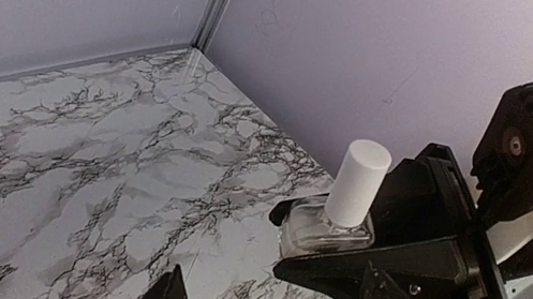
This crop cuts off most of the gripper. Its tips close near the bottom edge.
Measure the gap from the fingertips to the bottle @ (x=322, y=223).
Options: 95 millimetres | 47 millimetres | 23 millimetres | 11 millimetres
47 millimetres
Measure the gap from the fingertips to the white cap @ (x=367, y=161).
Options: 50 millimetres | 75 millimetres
50 millimetres
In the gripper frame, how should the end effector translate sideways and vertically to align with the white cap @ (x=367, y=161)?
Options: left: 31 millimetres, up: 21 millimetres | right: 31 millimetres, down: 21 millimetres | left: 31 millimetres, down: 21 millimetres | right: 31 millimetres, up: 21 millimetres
right: 31 millimetres, up: 21 millimetres
